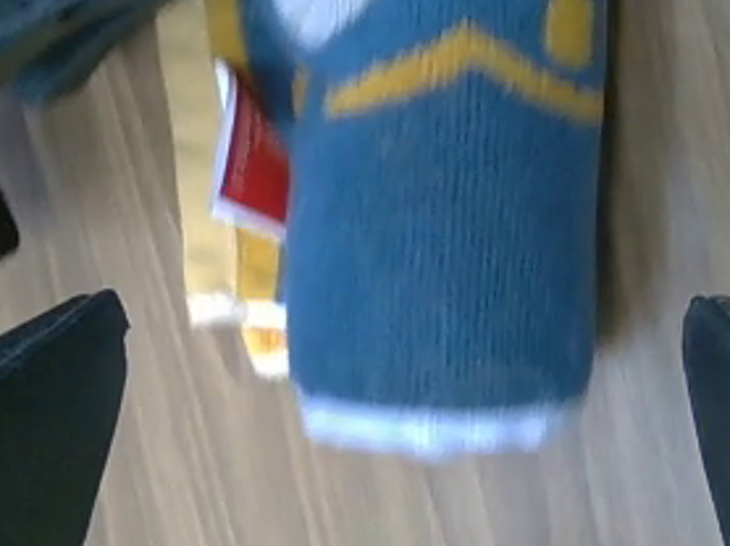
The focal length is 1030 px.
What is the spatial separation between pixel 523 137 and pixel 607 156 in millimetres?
31

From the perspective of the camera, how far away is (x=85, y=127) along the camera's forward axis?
0.878 feet

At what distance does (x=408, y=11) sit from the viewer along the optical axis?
0.576 feet

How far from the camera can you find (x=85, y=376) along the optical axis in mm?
140

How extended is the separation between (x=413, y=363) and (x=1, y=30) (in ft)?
0.31

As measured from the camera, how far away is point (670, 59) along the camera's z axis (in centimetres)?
18.9

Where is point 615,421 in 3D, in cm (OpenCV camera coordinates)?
(5.2, 3.1, 21.2)

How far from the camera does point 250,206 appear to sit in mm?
229

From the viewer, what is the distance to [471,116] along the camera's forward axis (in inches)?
6.90

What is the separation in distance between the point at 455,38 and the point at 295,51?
0.04m

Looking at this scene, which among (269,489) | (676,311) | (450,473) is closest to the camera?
(676,311)

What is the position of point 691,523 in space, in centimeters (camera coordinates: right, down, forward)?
(6.7, 5.1, 20.9)

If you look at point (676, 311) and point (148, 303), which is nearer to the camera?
point (676, 311)

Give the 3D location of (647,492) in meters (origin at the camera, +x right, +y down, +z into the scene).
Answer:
(0.059, 0.045, 0.212)

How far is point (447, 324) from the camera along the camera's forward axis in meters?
0.18

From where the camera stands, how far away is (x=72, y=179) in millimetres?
274

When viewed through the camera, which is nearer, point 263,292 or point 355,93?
point 355,93

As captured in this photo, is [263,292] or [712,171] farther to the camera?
[263,292]

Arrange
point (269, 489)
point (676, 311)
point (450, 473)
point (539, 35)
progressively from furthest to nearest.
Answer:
1. point (269, 489)
2. point (450, 473)
3. point (676, 311)
4. point (539, 35)

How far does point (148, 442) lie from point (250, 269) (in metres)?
0.07

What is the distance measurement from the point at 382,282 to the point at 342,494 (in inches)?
3.53

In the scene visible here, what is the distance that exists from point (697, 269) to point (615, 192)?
2.2cm

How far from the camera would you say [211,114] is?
0.24m
